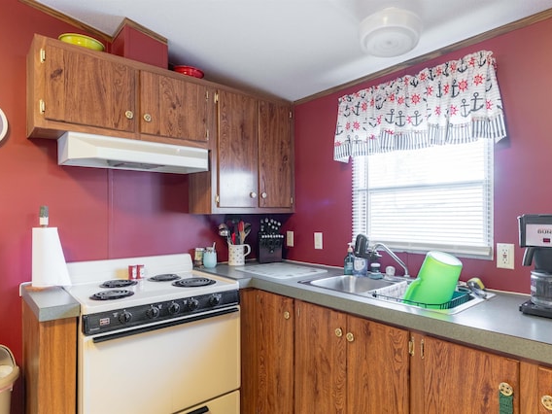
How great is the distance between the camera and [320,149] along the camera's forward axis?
2.66 meters

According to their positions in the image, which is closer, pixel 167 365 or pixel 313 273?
pixel 167 365

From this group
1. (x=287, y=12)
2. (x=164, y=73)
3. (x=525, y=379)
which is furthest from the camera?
(x=164, y=73)

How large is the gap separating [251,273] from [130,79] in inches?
54.1

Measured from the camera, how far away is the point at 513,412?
109 centimetres

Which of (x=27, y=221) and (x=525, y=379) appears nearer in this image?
(x=525, y=379)

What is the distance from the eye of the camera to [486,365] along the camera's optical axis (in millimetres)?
1155

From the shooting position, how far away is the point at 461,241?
1.87m

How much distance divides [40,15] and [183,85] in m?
0.87

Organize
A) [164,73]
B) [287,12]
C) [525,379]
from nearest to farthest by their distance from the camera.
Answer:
[525,379] → [287,12] → [164,73]

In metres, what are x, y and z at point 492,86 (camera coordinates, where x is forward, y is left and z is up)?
(1.66, -1.08, 0.60)

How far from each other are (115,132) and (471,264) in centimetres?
208

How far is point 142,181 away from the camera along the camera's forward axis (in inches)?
92.0

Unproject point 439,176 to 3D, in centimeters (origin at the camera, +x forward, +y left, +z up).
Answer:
(197, -97, 18)

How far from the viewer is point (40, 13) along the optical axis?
1993 millimetres

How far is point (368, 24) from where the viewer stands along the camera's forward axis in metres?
1.52

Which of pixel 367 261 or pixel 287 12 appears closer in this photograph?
pixel 287 12

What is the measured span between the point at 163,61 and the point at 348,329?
1877mm

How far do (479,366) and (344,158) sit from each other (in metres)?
1.54

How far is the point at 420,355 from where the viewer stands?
1336 millimetres

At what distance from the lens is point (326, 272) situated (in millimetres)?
2326

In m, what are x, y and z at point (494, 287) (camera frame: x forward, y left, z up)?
(1.71, -1.12, -0.41)

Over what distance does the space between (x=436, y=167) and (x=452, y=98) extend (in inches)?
15.7
